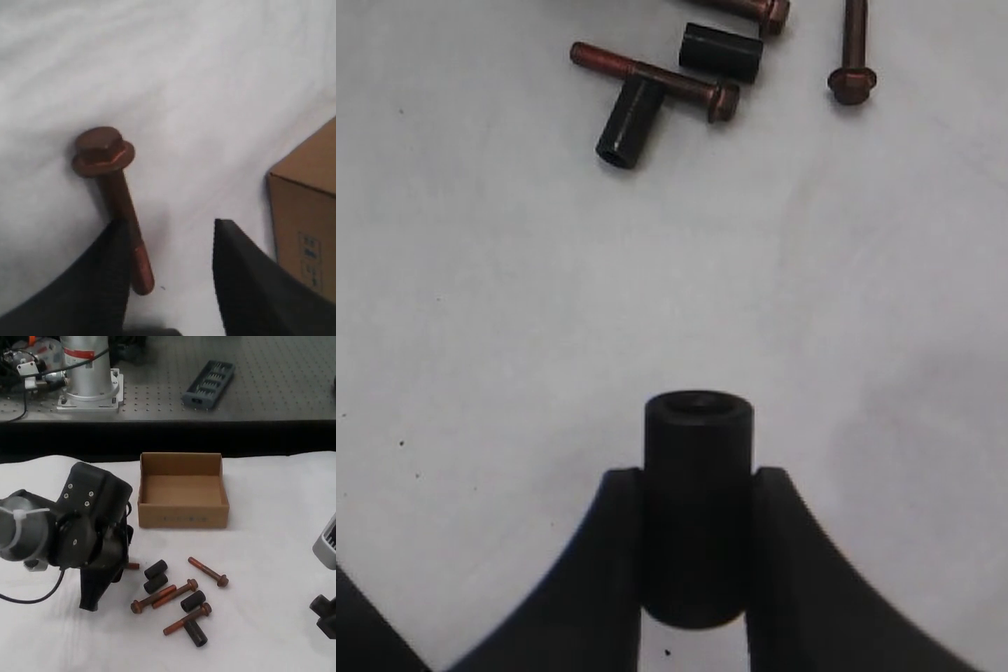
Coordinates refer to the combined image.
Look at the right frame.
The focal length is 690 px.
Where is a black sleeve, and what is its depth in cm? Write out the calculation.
Pixel: (697, 448)
Edges: (692, 629), (698, 391)
Span in the image = √((698 - 692)² + (629 - 391)²) = 238 px
Physical span ≈ 3.7 cm
Depth = focal length × physical span / span in the image = 690 × 3.7 / 238 = 10.7 cm
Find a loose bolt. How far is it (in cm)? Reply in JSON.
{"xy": [654, 77], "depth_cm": 28.5}
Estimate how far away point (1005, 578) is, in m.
0.277
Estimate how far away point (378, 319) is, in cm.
27.6
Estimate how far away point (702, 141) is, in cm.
29.3
